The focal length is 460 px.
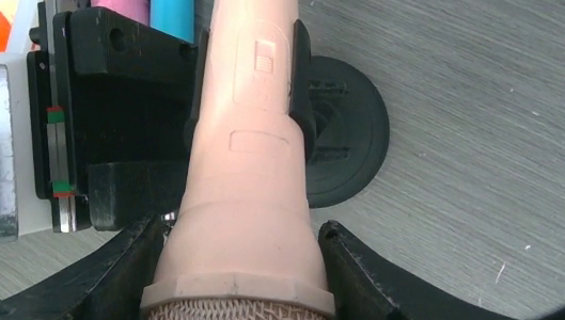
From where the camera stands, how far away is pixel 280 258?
106 mm

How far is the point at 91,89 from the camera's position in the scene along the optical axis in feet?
0.497

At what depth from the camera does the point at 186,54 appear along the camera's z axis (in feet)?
0.582

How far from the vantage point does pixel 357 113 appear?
1.092ft

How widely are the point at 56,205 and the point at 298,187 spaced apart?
8.5cm

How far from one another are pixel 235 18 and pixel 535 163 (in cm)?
25.3

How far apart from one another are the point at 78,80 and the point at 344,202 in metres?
0.240

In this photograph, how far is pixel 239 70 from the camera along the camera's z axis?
14.7cm

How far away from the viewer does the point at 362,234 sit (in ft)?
1.148

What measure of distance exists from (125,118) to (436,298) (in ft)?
0.404

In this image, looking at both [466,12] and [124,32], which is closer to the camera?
[124,32]

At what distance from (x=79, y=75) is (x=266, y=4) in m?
0.068

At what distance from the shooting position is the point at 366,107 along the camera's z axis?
33.3 cm

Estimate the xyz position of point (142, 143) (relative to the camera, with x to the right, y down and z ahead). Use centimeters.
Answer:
(-5.3, -0.6, 17.2)

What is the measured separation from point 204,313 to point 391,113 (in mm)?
272

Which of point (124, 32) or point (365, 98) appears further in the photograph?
point (365, 98)

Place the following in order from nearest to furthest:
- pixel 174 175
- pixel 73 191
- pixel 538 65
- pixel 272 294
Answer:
pixel 272 294 → pixel 73 191 → pixel 174 175 → pixel 538 65

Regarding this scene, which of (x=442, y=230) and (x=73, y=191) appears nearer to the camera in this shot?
(x=73, y=191)

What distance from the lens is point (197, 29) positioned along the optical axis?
37.0 cm

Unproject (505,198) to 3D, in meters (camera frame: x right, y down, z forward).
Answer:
(0.153, 0.027, 0.327)

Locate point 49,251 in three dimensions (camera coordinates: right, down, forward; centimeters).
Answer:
(-21.8, 8.5, 41.4)

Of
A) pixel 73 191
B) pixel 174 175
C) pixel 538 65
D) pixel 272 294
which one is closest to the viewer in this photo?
pixel 272 294

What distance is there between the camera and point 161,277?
4.17 inches
